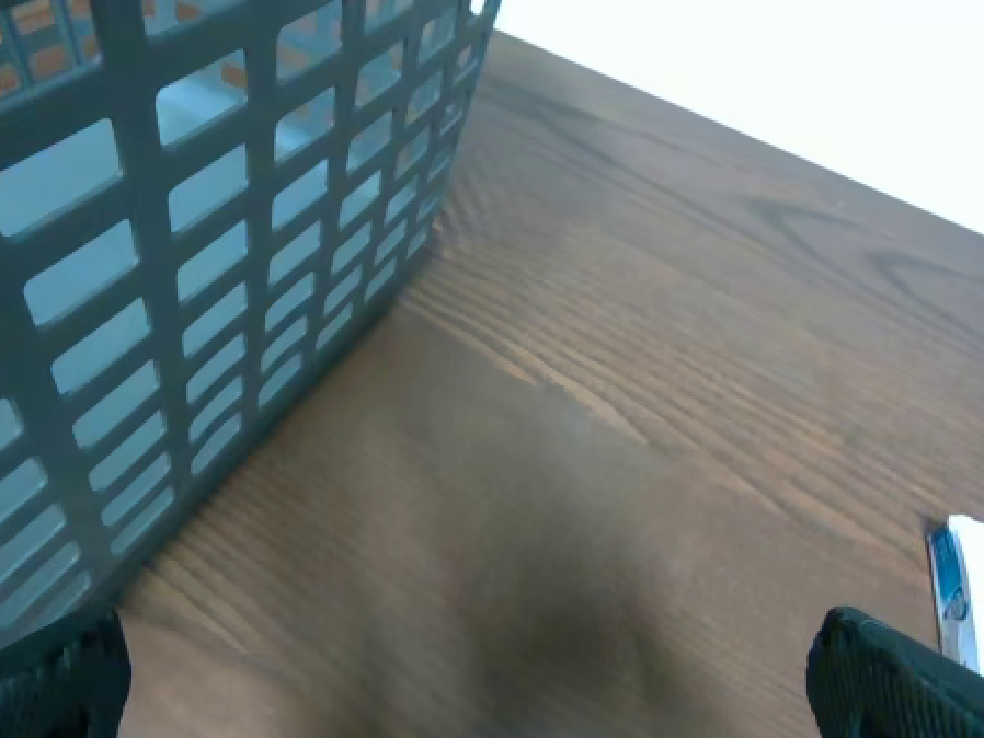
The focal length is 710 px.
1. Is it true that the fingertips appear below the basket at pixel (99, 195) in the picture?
Yes.
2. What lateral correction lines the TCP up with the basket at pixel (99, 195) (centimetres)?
6.7 centimetres left.
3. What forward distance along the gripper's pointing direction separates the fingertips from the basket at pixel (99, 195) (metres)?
0.064 metres.
